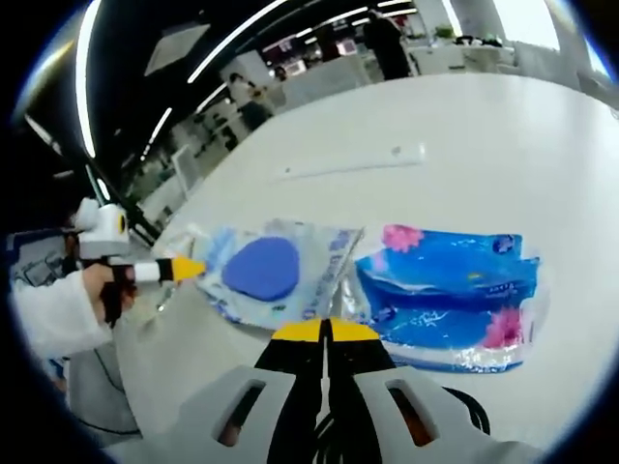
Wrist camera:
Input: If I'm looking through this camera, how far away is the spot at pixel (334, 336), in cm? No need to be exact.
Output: 8
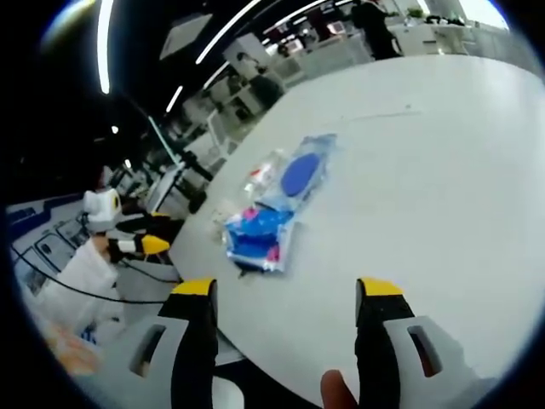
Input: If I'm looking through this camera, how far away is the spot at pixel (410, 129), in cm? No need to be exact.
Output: 29
